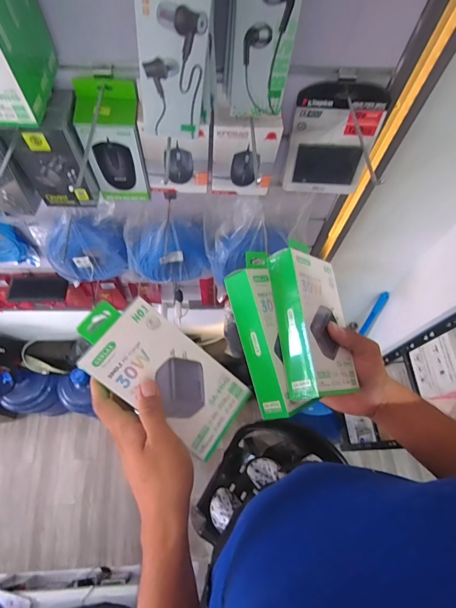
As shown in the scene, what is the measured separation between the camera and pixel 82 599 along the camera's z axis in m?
1.191

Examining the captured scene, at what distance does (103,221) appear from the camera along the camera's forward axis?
25.76 inches

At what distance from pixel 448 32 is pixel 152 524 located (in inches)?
24.26

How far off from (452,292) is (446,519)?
2.895 feet

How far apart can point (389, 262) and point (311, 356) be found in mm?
842

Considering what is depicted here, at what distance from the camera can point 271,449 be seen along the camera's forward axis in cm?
132.0

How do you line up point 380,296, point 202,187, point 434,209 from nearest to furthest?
1. point 202,187
2. point 434,209
3. point 380,296

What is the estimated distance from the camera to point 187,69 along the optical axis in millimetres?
319

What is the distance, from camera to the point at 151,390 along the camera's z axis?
1.129 feet

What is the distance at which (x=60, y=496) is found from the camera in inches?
63.01

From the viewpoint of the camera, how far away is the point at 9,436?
1.637 m

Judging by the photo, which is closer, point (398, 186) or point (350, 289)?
point (398, 186)

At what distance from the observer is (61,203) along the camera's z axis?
54.2cm

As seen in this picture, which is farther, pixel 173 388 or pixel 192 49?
pixel 173 388

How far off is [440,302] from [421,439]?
2.303ft

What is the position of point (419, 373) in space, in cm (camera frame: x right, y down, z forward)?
(56.1, 20.4, 101.9)

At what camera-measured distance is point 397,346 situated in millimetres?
1122

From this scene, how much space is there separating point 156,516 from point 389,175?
991 millimetres

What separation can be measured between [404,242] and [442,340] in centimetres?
29.5

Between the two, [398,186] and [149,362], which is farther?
[398,186]

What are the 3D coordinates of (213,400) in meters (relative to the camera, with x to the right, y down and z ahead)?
(-0.016, 0.105, 0.380)

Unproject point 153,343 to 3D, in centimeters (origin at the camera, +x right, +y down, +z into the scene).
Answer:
(-7.9, 4.2, 36.6)

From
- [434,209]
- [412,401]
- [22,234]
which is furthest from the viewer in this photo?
[434,209]
